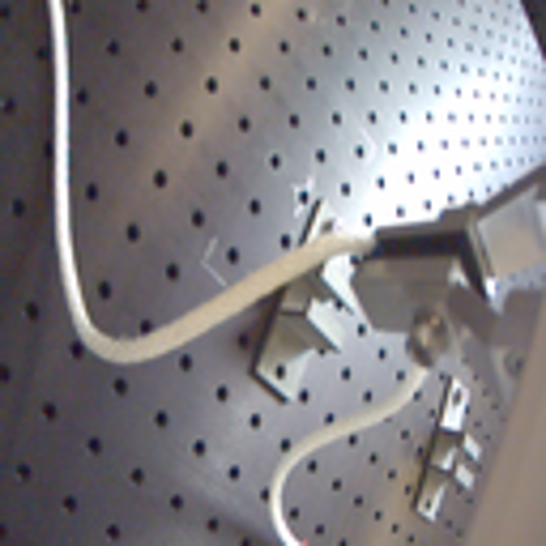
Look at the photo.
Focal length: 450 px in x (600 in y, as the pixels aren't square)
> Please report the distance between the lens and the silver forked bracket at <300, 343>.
Its depth is about 0.254 metres.
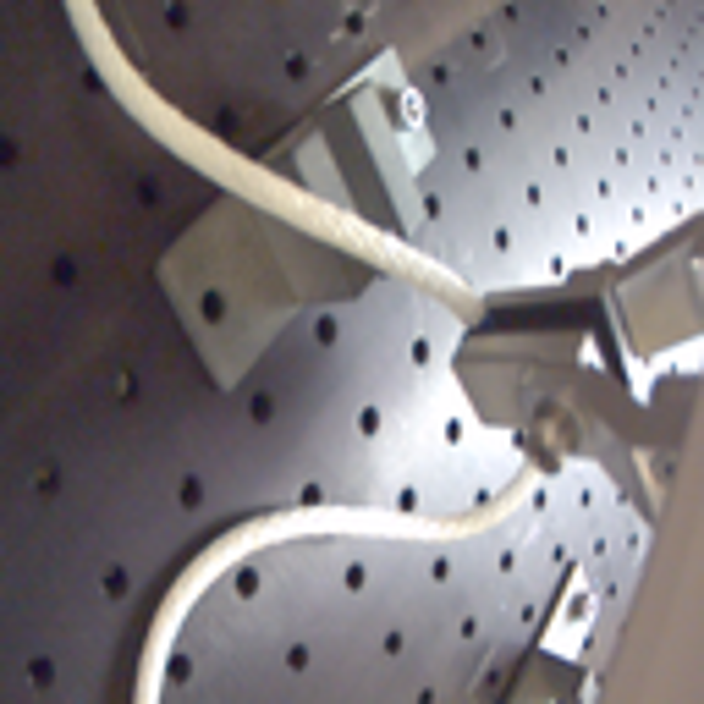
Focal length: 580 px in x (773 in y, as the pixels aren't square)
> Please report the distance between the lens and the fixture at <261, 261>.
Its depth is about 0.140 metres.
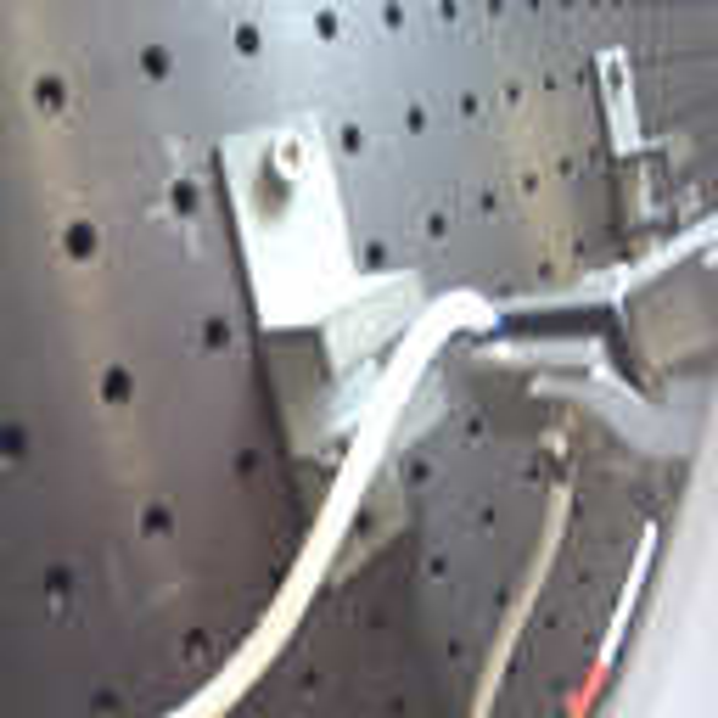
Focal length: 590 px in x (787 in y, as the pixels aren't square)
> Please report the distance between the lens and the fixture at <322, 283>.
Its depth is about 0.144 metres.
